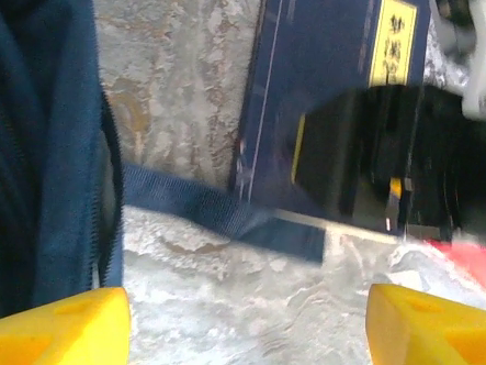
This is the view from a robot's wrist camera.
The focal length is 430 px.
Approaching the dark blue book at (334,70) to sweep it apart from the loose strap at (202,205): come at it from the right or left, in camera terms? Left
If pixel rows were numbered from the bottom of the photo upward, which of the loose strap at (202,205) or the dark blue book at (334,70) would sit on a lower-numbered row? The loose strap
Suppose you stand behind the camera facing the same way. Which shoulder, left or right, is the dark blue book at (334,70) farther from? Left
